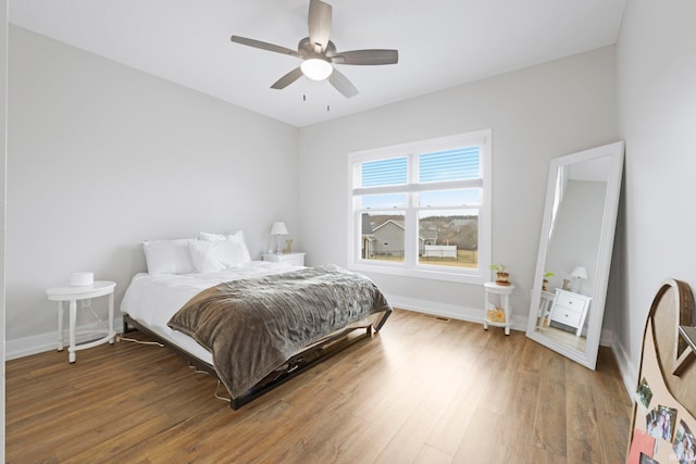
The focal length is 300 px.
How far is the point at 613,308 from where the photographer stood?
2.82m

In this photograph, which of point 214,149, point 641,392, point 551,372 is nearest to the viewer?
point 641,392

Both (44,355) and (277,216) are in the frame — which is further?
(277,216)

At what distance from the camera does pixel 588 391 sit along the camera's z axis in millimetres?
2107

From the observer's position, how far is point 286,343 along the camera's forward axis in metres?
2.09

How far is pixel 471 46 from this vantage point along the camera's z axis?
9.47 ft

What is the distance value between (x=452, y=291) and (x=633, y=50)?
274 centimetres

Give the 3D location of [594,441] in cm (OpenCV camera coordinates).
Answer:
(134, 114, 163)

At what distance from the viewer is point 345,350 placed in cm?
283

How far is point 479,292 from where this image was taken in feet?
11.9

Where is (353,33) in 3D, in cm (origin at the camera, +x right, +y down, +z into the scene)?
(5, -178, 269)

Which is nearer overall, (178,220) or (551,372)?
(551,372)

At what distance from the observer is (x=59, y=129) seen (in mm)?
2840

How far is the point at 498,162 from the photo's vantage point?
3.46 meters

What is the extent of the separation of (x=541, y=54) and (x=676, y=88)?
1917 millimetres

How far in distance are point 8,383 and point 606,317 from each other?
16.4ft

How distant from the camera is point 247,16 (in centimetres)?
251

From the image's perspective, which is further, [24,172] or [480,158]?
[480,158]

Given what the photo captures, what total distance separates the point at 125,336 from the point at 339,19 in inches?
144

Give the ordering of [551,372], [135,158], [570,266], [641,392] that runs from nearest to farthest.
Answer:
[641,392] → [551,372] → [570,266] → [135,158]

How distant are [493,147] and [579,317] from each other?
1.96m

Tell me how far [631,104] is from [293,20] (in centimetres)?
275

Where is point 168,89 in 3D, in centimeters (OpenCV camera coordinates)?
(-215, -170, 359)
